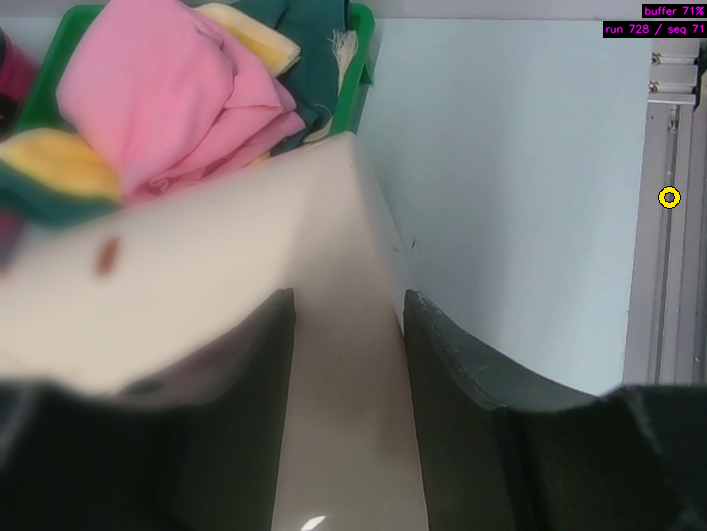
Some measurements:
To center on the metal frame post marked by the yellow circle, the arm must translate right.
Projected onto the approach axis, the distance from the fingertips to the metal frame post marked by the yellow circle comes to 194 mm.
